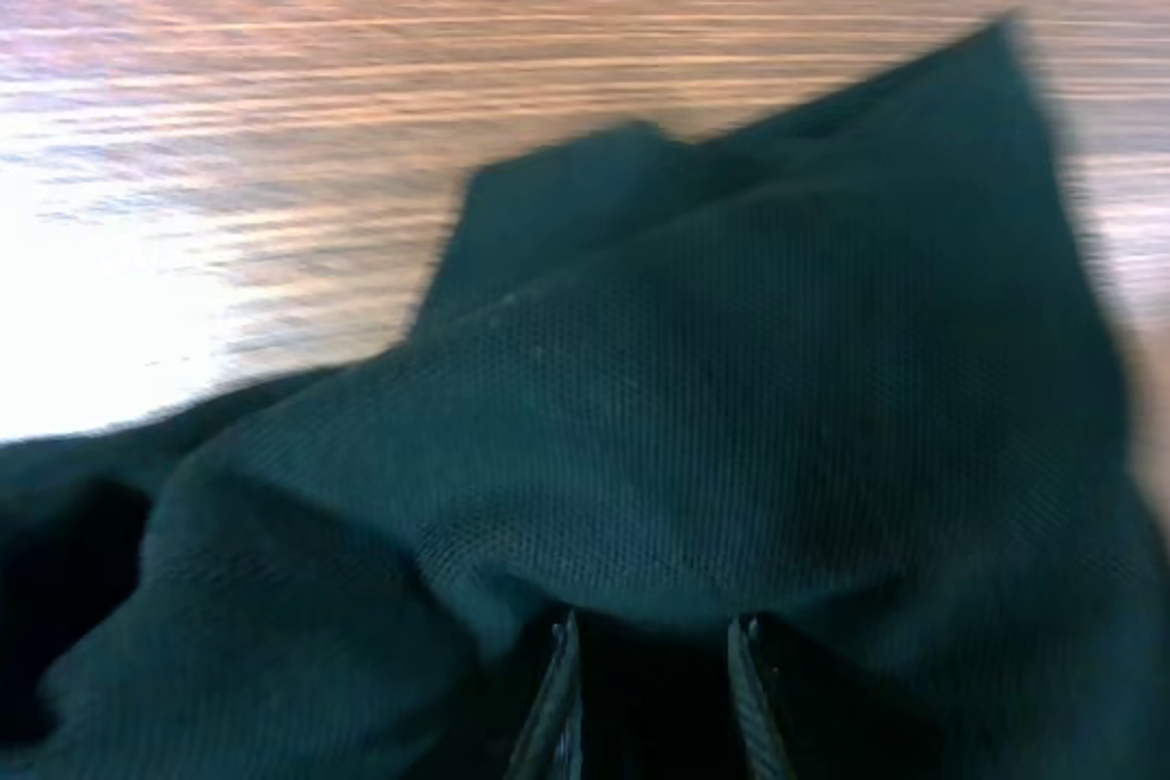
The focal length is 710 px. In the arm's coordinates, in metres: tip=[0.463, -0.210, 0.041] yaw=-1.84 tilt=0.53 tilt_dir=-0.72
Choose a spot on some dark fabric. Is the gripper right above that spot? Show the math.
Dark fabric: at (742, 399)
Where the gripper would land: (640, 624)
Error right in the picture ≈ 0.015 m
Error up in the picture ≈ 0.032 m
Picture right, in the arm's axes = (cos(yaw), sin(yaw)) = (cos(-1.84), sin(-1.84)) = (-0.266, -0.964)
Picture up, in the arm's axes = (-sin(yaw), cos(yaw)) = (0.964, -0.266)
Move = error right × picture right + error up × picture up = 0.015 × (-0.266, -0.964) + 0.032 × (0.964, -0.266) = (0.027, -0.023) m
Goal = tip + move = (0.463, -0.210) + (0.027, -0.023) = (0.490, -0.233) m
Length of the move = √(0.027² + (-0.023)²) = 0.035 m
Lined up (within 0.02 m)? 0.035 ≥ 0.02, so no
